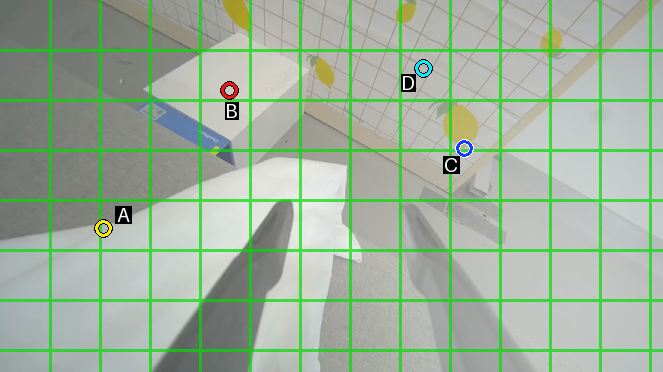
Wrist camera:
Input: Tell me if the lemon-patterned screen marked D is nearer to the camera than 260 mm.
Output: No.
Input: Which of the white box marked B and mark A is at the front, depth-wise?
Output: Comparing the white box marked B with mark A, the nearer to the camera is mark A.
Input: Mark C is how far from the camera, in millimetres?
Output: The distance between the lens and mark C is 619 mm.
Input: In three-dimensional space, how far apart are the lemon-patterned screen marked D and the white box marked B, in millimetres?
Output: A straight line from the lemon-patterned screen marked D to the white box marked B would be 413 mm long.
